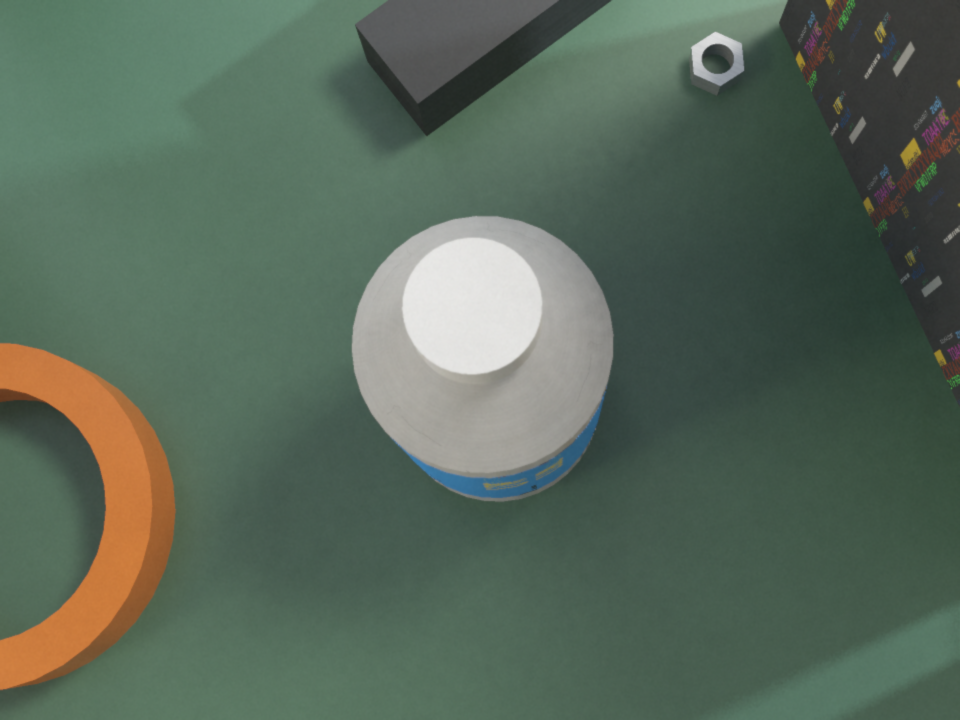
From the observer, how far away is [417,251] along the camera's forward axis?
0.31 metres

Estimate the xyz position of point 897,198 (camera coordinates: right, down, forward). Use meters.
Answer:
(0.123, -0.048, 0.383)

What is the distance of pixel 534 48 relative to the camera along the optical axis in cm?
42.1

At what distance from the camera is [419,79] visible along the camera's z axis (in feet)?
1.31

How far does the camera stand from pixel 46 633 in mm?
378

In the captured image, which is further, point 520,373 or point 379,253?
point 379,253

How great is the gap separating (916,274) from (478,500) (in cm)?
15.0

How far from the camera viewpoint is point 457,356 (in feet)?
0.91

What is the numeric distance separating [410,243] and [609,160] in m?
0.12

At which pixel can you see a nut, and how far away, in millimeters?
(721, 49), 420 millimeters

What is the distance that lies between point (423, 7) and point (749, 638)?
0.22m

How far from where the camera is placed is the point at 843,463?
39.9 cm

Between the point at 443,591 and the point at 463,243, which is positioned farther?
the point at 443,591

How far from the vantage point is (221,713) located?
15.55 inches

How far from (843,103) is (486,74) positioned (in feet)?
0.36

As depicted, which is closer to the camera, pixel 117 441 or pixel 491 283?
pixel 491 283

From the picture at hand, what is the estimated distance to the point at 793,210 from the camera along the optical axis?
414 millimetres

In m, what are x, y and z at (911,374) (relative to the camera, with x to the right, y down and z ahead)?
(0.134, 0.005, 0.402)
